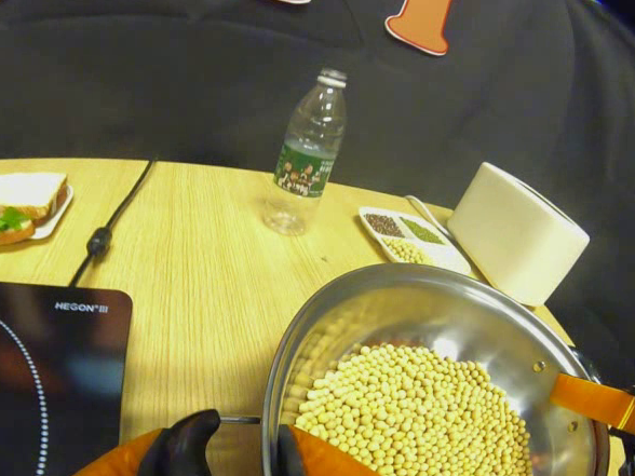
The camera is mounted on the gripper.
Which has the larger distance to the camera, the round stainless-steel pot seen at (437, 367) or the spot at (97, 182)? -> the spot at (97, 182)
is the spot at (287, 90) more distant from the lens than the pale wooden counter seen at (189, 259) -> yes
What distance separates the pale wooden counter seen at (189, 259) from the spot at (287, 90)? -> about 40.6 centimeters
